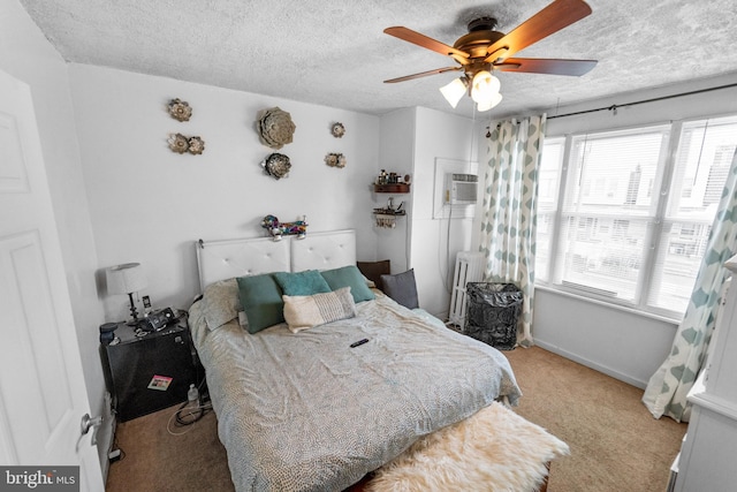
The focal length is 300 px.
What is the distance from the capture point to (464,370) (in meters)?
1.74

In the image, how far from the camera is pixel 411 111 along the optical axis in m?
3.09

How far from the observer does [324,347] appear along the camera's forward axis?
2.00 metres

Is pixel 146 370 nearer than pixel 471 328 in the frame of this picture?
Yes

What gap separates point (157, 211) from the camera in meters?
2.43

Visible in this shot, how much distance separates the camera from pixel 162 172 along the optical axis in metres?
2.42

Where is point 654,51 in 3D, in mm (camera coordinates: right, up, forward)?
(1640, 1115, 1745)

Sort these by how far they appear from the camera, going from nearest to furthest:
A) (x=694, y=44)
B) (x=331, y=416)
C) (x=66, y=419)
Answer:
(x=66, y=419) < (x=331, y=416) < (x=694, y=44)

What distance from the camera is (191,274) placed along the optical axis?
2637mm

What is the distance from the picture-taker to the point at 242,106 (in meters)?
2.66

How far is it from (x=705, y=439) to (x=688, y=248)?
173cm

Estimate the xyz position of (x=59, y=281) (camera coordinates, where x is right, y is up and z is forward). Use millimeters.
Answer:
(-967, -112, 952)

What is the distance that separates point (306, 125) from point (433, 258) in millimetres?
1974

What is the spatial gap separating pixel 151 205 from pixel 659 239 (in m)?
4.09

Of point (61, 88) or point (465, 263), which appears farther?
point (465, 263)

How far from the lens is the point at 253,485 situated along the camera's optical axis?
3.77 ft

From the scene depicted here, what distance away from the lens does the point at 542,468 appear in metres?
1.36

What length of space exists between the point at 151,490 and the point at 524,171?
377 centimetres

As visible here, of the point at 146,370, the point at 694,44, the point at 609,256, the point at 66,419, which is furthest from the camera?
the point at 609,256

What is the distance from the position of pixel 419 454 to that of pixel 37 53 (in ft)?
8.90

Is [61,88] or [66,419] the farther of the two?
[61,88]

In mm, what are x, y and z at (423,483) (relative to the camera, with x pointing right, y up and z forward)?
(225, -977, 1254)

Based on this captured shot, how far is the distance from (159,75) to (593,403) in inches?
165
